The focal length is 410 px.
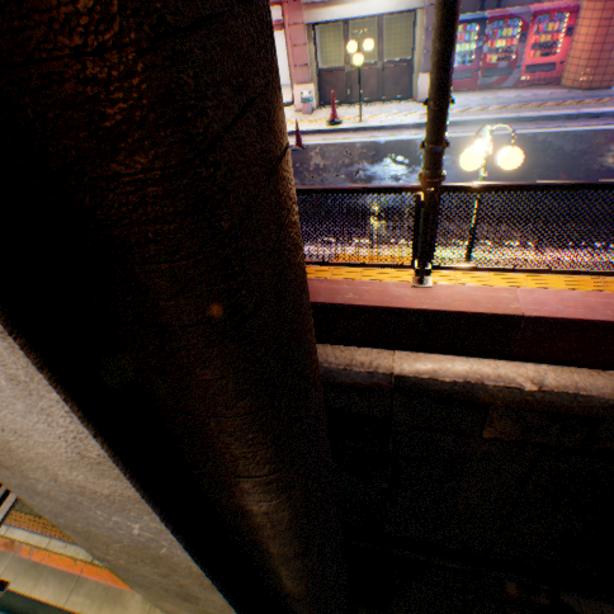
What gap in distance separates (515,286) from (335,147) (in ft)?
23.4

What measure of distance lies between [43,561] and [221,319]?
11.7 metres

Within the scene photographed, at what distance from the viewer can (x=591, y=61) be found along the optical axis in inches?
451

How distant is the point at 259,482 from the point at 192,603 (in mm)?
2959

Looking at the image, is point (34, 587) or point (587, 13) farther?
point (587, 13)

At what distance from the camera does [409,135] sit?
11653 mm

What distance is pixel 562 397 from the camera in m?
4.96

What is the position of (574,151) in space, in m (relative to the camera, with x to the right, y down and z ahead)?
(6.23, -3.71, 9.85)

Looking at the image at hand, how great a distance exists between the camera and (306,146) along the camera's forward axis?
11966mm

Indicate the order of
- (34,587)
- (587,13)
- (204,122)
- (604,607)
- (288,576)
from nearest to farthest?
(204,122) → (288,576) → (604,607) → (34,587) → (587,13)

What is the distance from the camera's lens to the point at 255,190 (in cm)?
197

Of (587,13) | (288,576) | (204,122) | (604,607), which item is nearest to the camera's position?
(204,122)

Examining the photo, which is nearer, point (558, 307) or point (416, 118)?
point (558, 307)

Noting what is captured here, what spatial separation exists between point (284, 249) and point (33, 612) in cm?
1261

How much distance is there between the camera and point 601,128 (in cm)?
1055

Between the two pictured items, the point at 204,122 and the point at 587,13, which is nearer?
the point at 204,122

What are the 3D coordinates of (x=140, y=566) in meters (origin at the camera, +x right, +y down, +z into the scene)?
(-1.70, 2.59, 4.18)

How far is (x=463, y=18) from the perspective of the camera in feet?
38.9

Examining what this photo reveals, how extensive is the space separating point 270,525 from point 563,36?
47.7ft

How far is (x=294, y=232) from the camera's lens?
279 centimetres

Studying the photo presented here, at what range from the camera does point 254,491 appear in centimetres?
321

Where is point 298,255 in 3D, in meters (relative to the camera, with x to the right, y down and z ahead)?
(-0.07, -0.39, 2.94)

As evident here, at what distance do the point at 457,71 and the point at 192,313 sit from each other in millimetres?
14041
